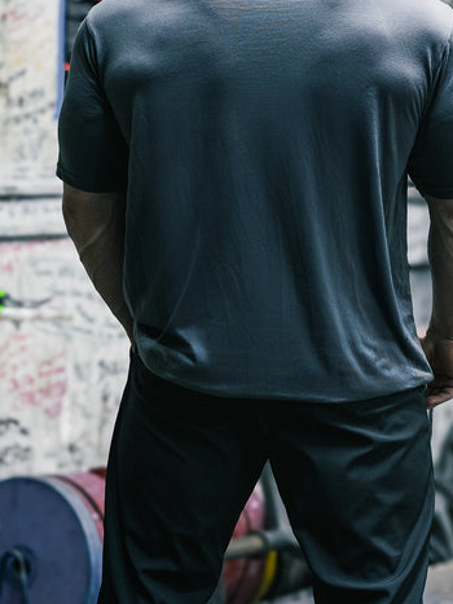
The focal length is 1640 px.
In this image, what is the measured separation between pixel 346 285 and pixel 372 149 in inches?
7.5

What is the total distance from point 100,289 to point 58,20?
2.17 metres

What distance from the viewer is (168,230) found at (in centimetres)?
228

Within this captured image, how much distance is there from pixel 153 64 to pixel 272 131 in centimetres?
19

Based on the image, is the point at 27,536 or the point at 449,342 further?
the point at 27,536

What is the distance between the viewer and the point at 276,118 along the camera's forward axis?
7.25 ft

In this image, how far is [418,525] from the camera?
2341mm

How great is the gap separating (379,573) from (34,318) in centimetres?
158

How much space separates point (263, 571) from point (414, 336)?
2454 millimetres

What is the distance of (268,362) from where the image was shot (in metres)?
2.25

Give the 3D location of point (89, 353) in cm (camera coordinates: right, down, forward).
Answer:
(-39, 15, 474)

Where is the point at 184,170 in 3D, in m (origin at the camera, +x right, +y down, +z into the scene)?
(-0.06, -0.18, 2.26)

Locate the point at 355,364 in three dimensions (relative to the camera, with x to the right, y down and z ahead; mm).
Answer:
(178, 86, 2260)

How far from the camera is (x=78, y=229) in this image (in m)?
2.46

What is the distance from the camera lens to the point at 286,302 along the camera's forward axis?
2.25 meters

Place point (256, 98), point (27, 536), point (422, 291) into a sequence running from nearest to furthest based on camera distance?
point (256, 98), point (27, 536), point (422, 291)

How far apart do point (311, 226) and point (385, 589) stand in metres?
0.52

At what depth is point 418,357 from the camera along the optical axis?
235 centimetres

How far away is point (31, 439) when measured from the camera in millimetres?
4577

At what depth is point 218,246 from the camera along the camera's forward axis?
2.25 metres

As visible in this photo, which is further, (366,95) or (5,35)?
(5,35)

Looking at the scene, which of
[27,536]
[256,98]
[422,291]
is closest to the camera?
[256,98]
